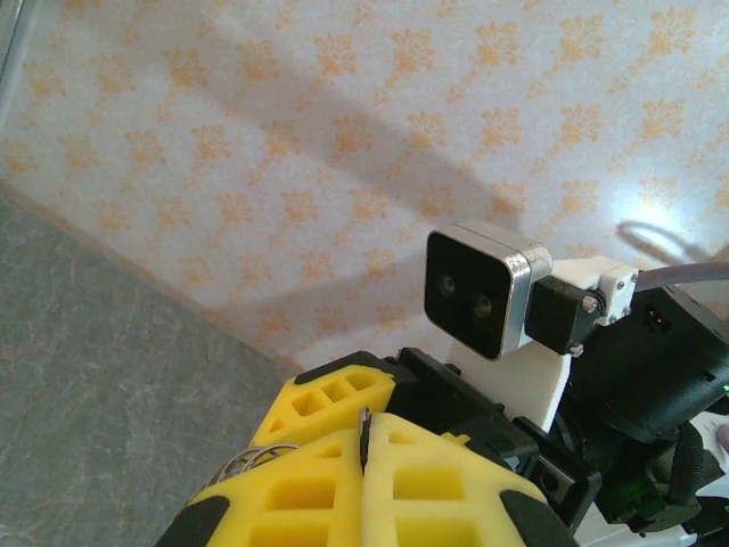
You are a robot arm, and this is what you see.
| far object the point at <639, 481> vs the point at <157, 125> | the point at <157, 125> |
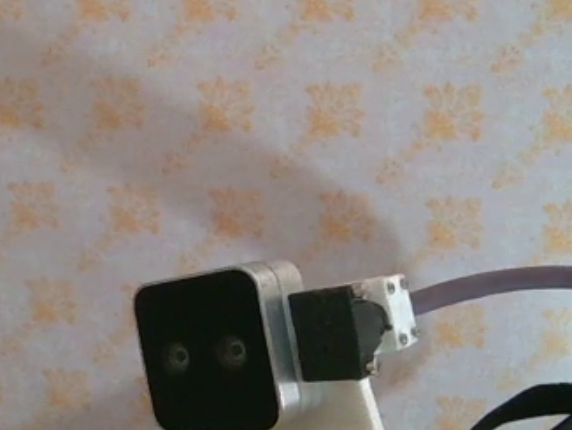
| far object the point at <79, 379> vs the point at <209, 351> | the point at <79, 379> |
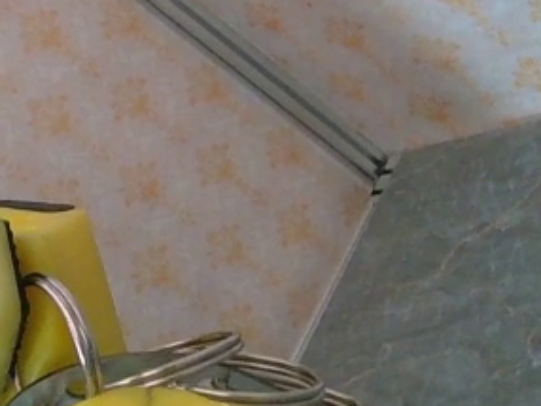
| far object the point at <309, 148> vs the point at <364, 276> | the point at <309, 148> |
